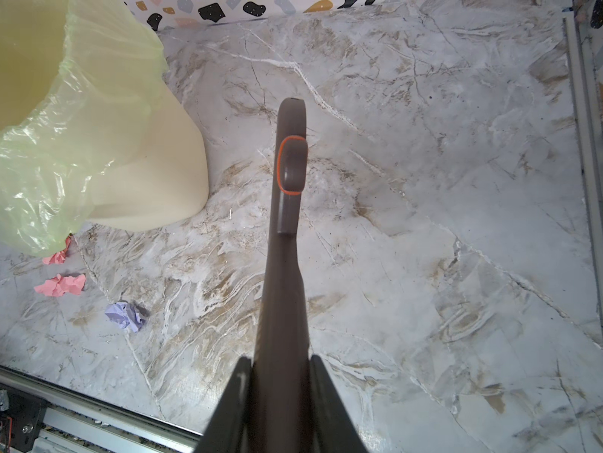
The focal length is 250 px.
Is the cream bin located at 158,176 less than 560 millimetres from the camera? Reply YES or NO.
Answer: YES
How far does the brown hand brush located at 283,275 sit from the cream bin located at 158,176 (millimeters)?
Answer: 268
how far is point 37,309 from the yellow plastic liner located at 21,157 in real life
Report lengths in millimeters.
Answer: 428
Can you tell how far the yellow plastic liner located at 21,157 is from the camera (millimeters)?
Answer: 185
